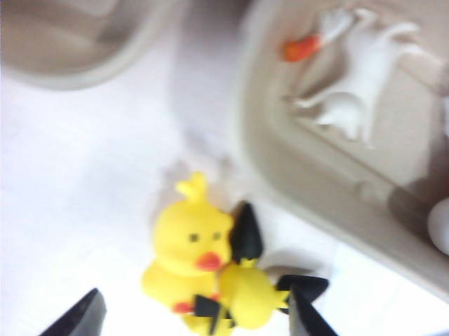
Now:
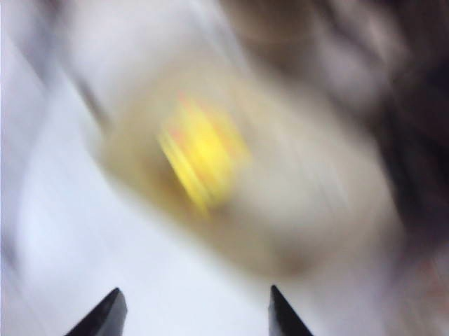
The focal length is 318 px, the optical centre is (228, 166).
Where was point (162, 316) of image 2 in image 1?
out of view
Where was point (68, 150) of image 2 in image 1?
out of view
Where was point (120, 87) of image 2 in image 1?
out of view
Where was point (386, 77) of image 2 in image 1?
out of view
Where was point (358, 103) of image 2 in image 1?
out of view
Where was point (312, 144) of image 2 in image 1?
out of view
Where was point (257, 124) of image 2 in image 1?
out of view
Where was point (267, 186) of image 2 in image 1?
out of view
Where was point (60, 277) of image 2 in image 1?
out of view
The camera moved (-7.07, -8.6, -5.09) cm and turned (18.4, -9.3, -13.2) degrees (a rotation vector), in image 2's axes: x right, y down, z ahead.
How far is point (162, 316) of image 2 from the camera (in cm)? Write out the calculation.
Match in image 1: out of view, so can't triangulate
Depth ≈ 23.1 cm
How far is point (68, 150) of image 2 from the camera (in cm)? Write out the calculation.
Match in image 1: out of view, so can't triangulate
Depth ≈ 25.7 cm
